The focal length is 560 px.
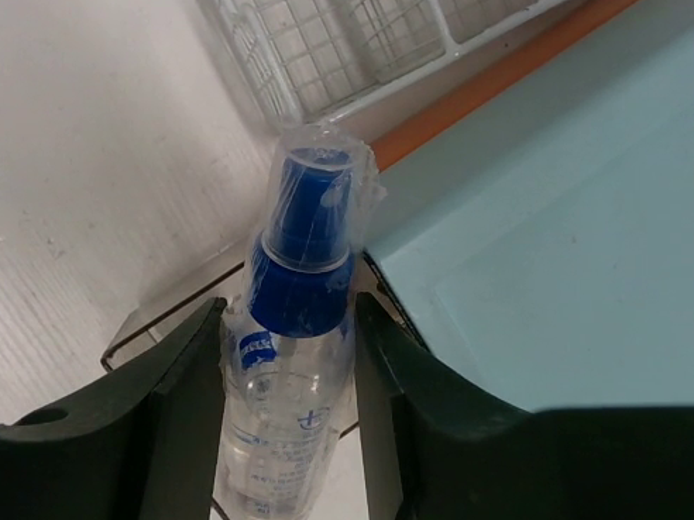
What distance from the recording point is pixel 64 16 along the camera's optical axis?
22.7cm

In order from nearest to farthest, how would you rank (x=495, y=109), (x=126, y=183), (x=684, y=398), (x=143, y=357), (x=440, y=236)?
(x=143, y=357) < (x=440, y=236) < (x=684, y=398) < (x=495, y=109) < (x=126, y=183)

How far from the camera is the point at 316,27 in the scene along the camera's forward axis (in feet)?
0.83

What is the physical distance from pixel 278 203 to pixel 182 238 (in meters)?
0.15

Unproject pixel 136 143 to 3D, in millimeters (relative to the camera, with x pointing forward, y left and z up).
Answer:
(243, 95, 53)

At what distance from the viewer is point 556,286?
5.37 inches

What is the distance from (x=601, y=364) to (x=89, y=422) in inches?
4.78

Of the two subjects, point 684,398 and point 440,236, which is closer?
point 440,236

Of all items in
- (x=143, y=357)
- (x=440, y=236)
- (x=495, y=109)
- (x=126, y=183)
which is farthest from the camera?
(x=126, y=183)

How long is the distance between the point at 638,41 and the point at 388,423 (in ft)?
0.42

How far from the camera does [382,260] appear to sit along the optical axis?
122 mm

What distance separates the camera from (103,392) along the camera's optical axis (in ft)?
0.28

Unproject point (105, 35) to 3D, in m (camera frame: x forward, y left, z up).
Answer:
(0.233, 0.106, 0.098)

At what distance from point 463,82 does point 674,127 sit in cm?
15.1

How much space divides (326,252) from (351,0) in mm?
180

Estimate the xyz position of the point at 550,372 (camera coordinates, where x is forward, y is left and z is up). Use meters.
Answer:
(0.140, -0.049, -0.027)

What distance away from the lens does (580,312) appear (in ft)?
0.46

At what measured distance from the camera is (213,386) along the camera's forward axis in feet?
0.38

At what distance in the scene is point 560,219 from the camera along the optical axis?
133 mm

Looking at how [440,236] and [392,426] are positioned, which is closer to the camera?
[392,426]

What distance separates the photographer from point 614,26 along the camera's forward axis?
0.18 metres

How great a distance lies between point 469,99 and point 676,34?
3.67 inches

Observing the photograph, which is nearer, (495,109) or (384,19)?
(495,109)
